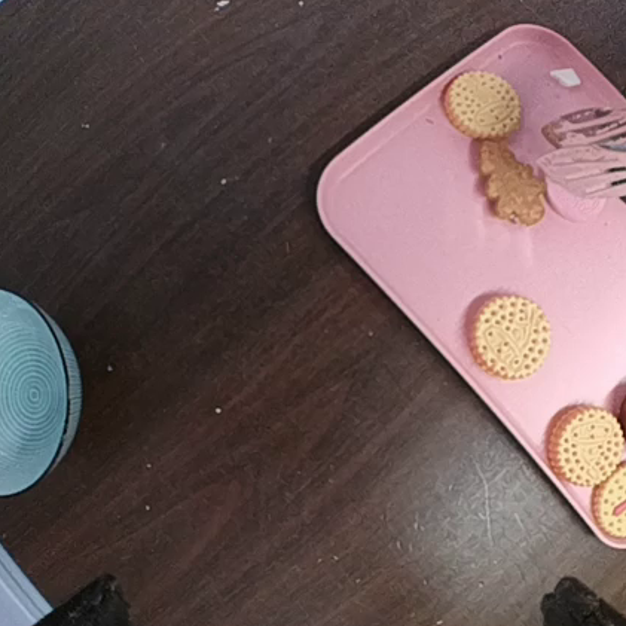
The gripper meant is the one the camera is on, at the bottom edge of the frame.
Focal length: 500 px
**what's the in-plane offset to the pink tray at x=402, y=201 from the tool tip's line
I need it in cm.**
3.7 centimeters to the right and 5.3 centimeters up to line up with the pink tray.

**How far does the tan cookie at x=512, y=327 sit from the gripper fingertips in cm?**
roughly 21.1 centimeters

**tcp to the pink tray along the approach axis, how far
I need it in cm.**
It's 22.7 centimeters.

